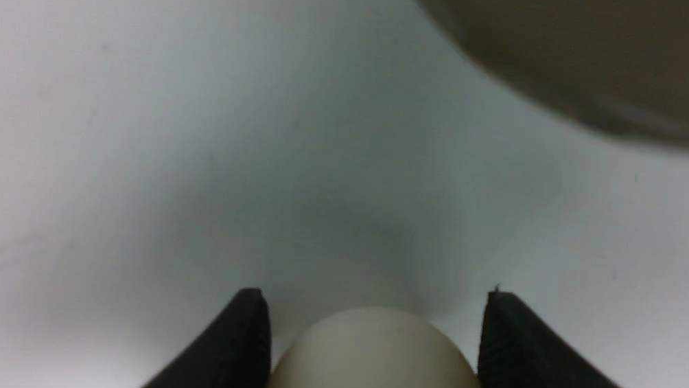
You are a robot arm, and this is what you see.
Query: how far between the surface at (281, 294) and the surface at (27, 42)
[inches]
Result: 2.6
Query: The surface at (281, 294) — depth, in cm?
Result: 12.5
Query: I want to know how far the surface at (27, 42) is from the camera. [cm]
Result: 11.6
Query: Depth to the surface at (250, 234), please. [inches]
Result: 4.9
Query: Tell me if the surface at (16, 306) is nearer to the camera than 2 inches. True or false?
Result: False.
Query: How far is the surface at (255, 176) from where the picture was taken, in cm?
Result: 12.3
